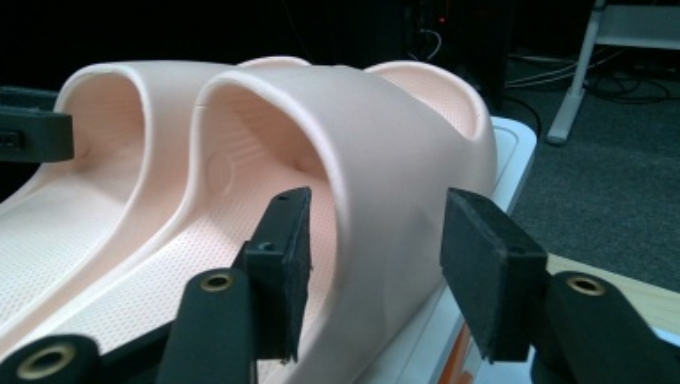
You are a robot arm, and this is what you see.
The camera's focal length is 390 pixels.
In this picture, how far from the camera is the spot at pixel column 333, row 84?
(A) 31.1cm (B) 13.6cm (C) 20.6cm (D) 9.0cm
B
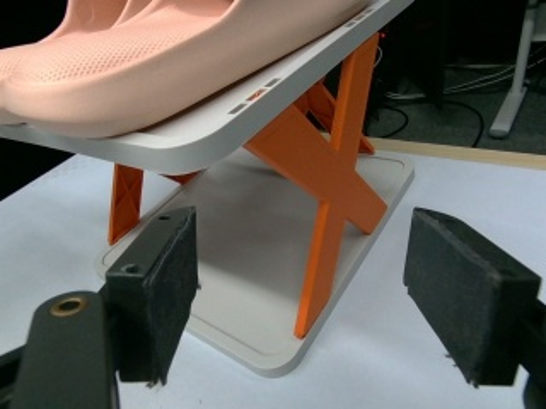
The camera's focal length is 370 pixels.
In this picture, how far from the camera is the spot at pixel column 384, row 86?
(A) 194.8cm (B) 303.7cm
A
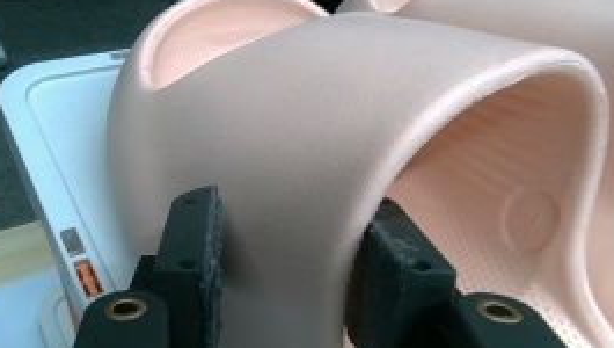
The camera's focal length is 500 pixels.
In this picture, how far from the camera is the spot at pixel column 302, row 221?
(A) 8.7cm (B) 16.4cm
A
